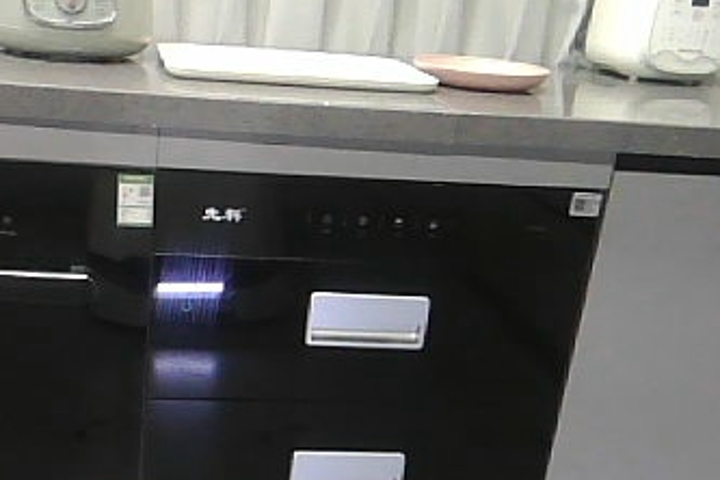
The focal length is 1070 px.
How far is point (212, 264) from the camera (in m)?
1.372
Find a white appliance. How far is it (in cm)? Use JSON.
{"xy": [664, 7], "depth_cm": 171.3}
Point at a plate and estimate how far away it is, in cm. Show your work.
Location: (463, 72)
Edges: (417, 67), (542, 80)
Apparent span = √((542 - 417)² + (80 - 67)²) = 126 px
Actual span ≈ 17.7 cm
Distance = focal length × actual span / apparent span = 1070 × 17.7 / 126 = 150.3 cm
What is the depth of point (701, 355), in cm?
153.9
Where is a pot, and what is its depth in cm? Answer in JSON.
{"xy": [70, 3], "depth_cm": 139.0}
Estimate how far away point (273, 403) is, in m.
1.470
